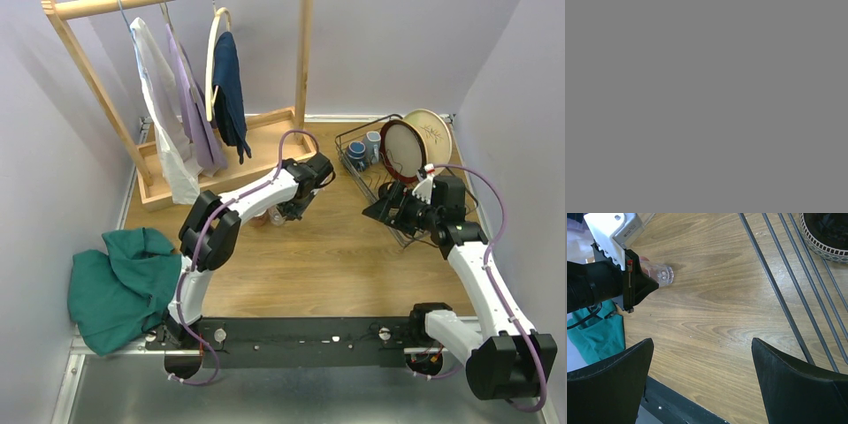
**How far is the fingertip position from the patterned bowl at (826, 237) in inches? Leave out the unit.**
5.9

